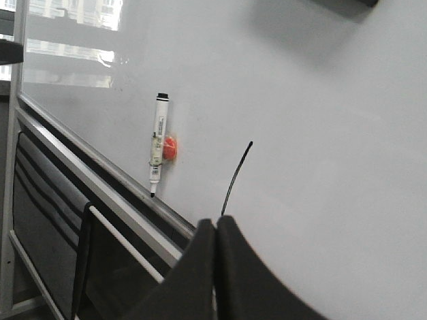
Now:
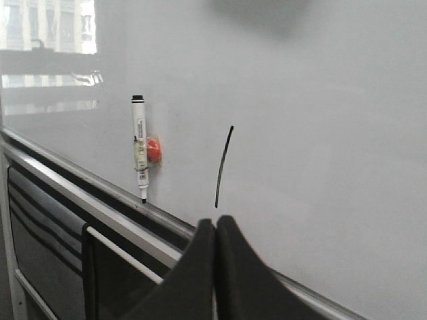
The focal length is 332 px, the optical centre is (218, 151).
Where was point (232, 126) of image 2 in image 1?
[251, 141]
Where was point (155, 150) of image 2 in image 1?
[171, 149]
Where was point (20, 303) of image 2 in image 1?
[9, 262]
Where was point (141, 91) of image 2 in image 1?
[164, 87]
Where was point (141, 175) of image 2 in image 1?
[154, 170]
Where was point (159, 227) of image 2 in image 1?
[161, 221]
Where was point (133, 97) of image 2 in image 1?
[159, 95]
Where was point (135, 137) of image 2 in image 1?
[155, 134]
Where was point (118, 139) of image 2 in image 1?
[135, 129]
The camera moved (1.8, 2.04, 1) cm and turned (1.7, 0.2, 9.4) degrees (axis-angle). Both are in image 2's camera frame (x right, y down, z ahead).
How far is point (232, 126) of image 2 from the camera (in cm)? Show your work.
Match in image 1: (251, 141)
Lens distortion: small
Without the rotation = (251, 141) rotated by (-1.7, -0.2, -9.4) degrees = (249, 146)
Shift in y = 146 - 126 = 20 px
Pixels from centre = 146 - 151 = -5 px
Depth = (focal length * move down - pixels from centre * move ahead) / shift = (332 * 2.04 - (-5) * 1) / 20 = (677.28 - (-5)) / 20 = 682.28 / 20 = 34.1 cm
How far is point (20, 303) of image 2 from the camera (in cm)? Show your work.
Match in image 1: (9, 262)
Lens distortion: small
Without the rotation = (9, 262) rotated by (-1.7, -0.2, -9.4) degrees = (27, 307)
Shift in x = 27 - 20 = 7 px, too small to triangulate
Depth: about 107.1 cm
